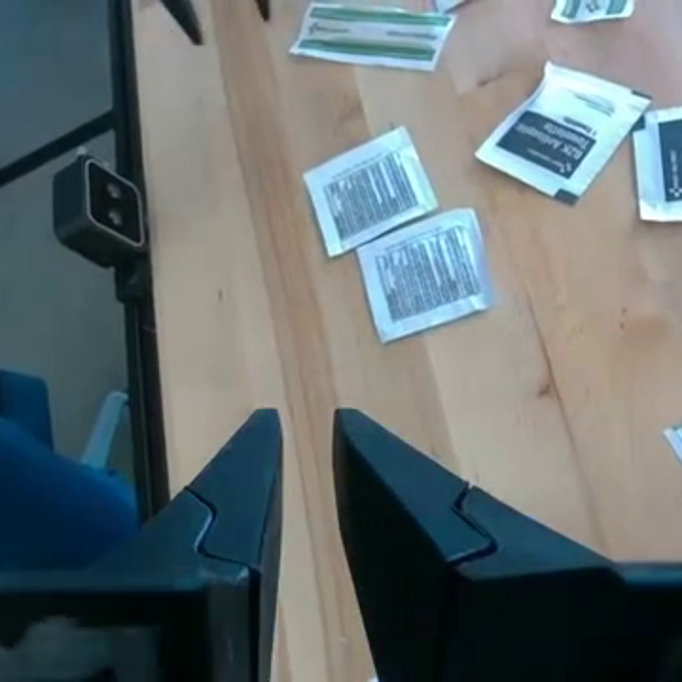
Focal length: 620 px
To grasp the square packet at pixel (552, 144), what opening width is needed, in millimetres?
44 millimetres.
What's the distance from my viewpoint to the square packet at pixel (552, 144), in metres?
0.270 metres.
